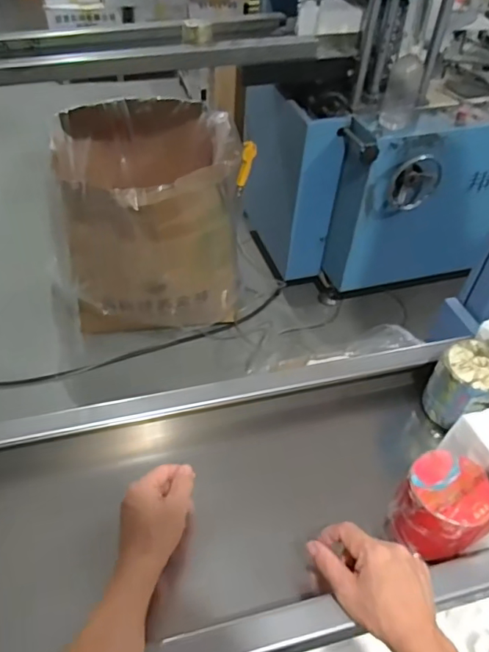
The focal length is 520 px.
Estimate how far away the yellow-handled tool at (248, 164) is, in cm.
170.5
